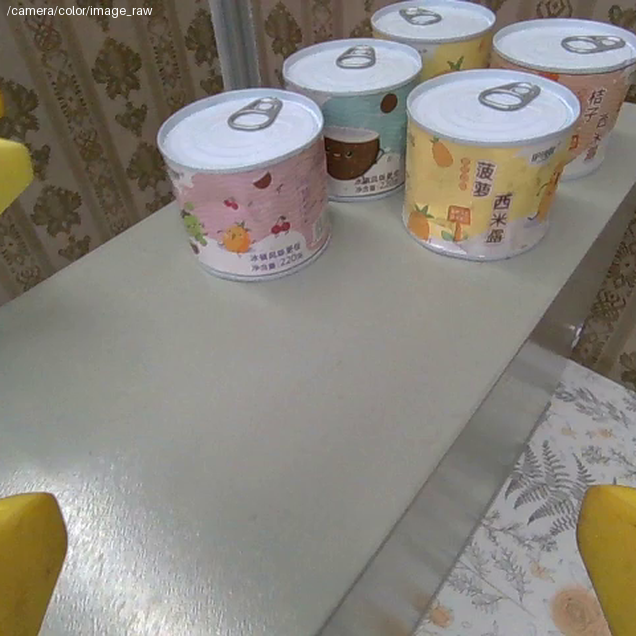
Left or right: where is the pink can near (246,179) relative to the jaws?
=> left
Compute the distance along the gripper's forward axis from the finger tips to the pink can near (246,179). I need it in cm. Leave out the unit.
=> 14.6
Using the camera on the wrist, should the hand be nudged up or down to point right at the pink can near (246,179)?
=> up
